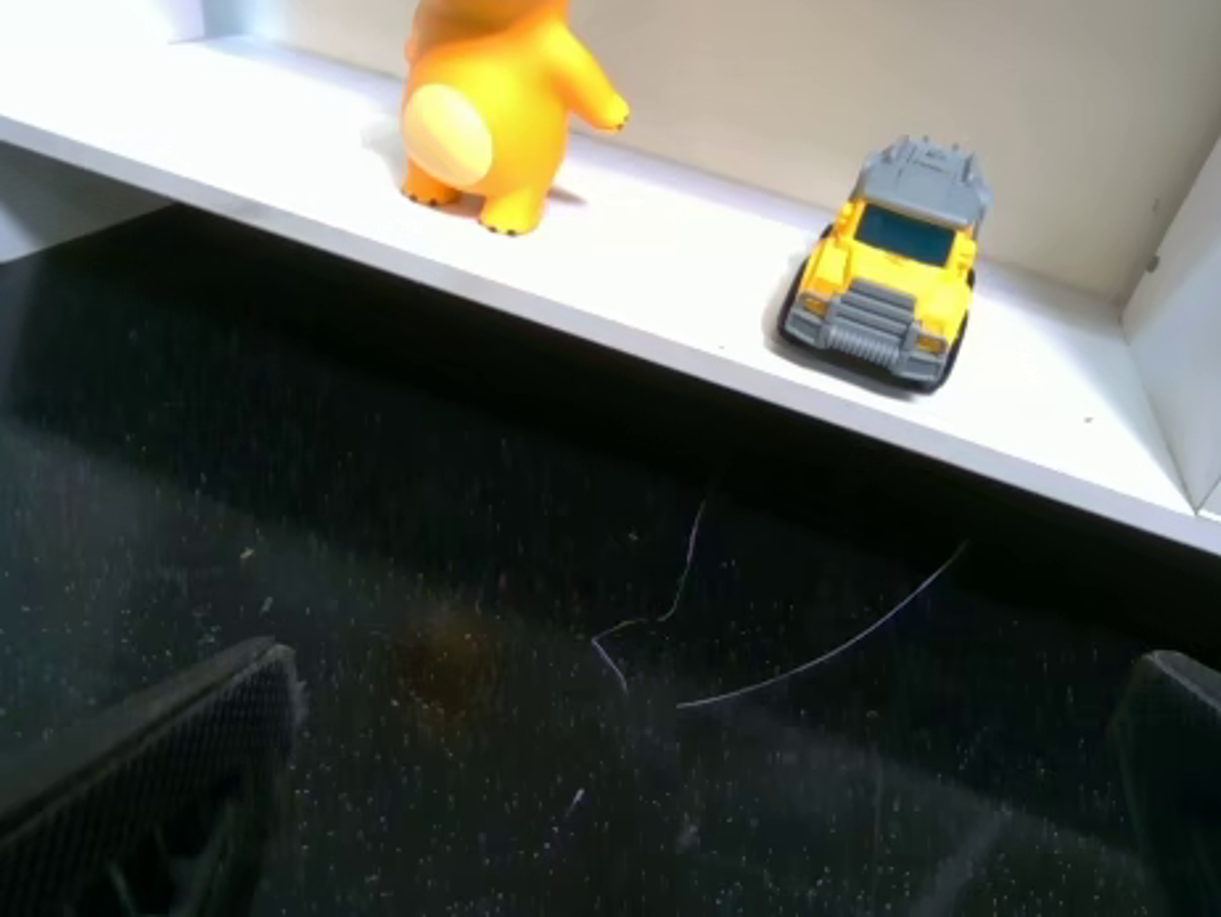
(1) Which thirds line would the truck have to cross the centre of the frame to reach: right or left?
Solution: Left
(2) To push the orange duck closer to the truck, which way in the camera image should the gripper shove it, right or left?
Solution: Right
